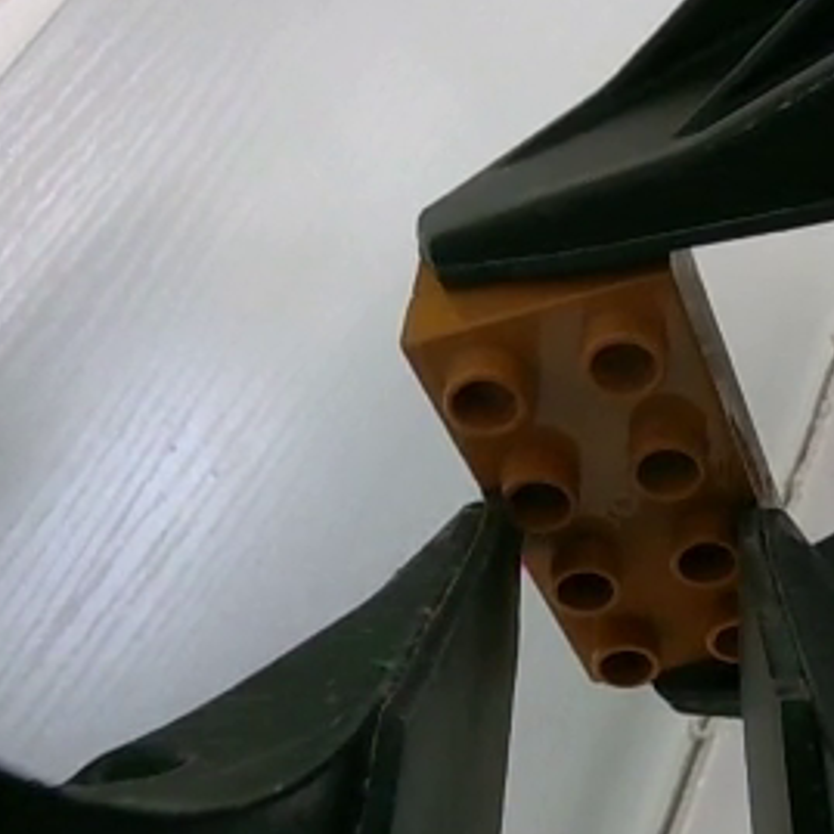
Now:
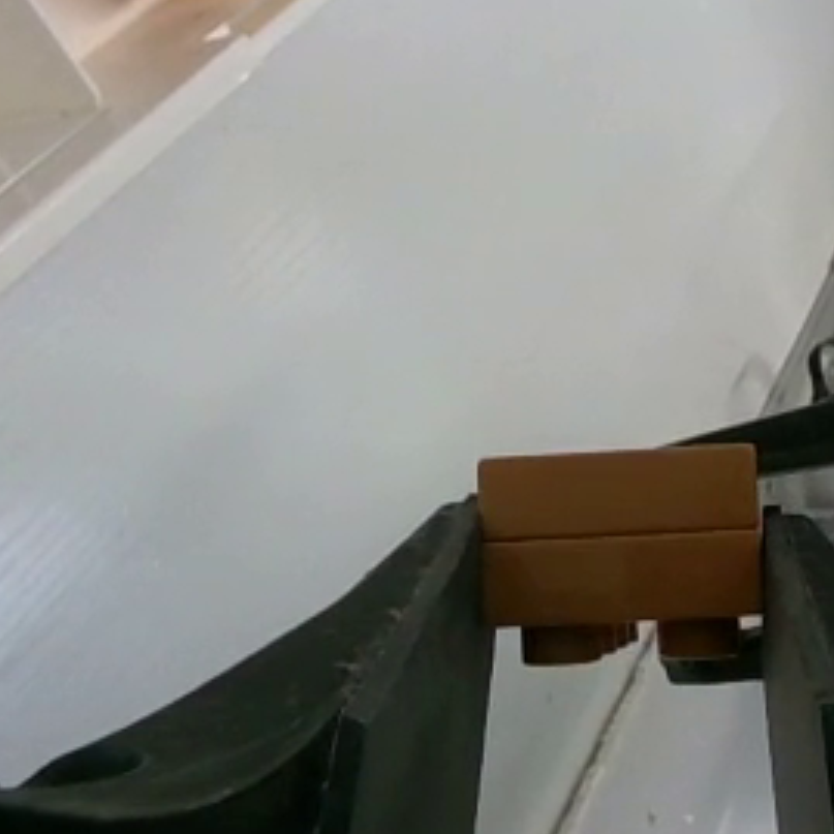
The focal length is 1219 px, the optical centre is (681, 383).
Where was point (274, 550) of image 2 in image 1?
[352, 429]
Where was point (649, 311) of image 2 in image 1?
hidden
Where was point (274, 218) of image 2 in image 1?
[276, 65]
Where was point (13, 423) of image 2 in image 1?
[19, 349]
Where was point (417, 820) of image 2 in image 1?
on the gripper
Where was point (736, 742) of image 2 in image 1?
out of view
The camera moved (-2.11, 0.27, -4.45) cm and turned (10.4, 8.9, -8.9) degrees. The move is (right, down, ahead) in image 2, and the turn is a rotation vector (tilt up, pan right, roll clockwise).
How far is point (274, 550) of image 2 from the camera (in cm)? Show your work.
Same point in image 1: (352, 429)
Lens distortion: small
Corrected for the turn = (352, 429) rotated by (-10.4, -8.9, 8.9) degrees = (108, 592)
Parallax in x = 108 - 274 = -166 px
Pixels from centre = 108 - 681 = -573 px
Depth = (focal length × move right - pixels from centre × move ahead) / parallax = (1219 × (-2.11) - (-573) × (-4.45)) / (-166) = (-2572.09 - 2549.85) / (-166) = -5121.94 / (-166) = 30.9 cm
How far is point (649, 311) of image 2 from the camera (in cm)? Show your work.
Same point in image 1: hidden, so can't triangulate
Depth ≈ 48.8 cm
